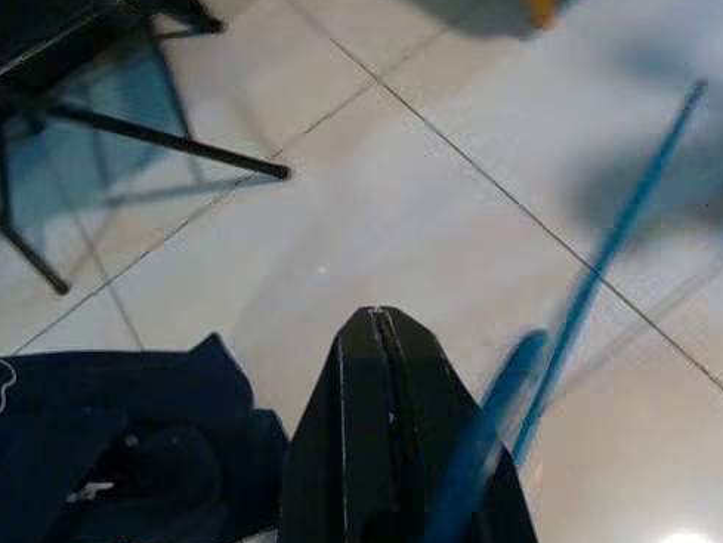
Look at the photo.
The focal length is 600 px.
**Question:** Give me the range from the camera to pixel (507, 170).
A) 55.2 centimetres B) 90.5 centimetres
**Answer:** B

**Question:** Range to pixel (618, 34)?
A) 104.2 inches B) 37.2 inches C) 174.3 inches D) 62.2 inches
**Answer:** B

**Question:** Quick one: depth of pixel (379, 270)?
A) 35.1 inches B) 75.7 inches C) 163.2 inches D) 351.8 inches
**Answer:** A

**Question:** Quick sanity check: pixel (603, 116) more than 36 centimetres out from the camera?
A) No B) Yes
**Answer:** B

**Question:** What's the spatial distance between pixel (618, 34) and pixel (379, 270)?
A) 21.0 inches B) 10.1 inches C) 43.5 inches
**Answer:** A

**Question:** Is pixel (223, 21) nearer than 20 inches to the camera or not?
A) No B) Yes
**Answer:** A

